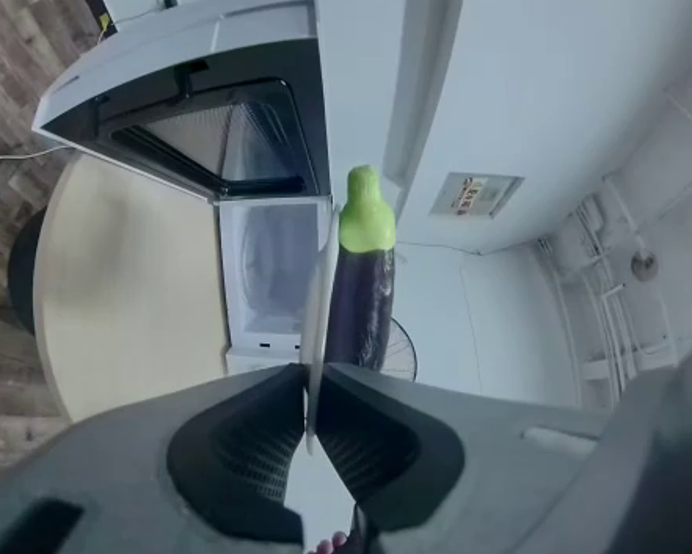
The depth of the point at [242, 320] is 506 mm.
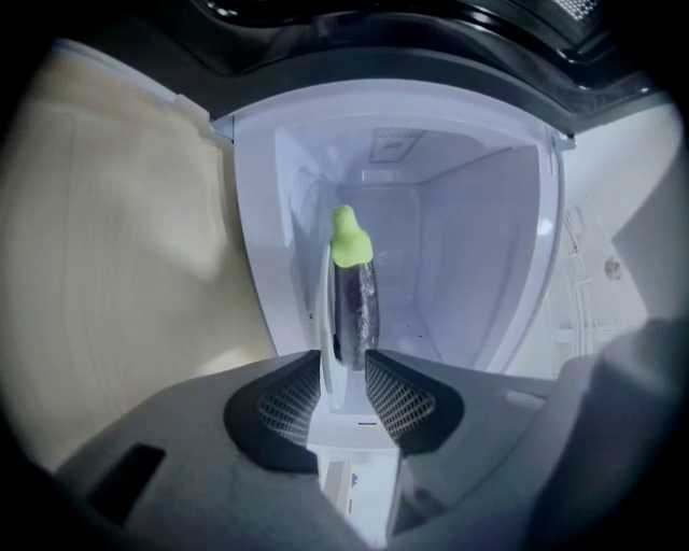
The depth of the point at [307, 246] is 129 mm.
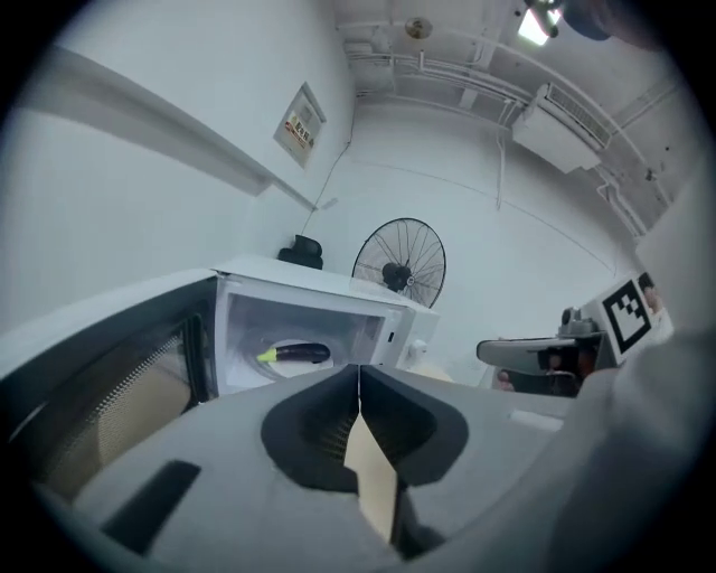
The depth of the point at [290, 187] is 1163 mm.
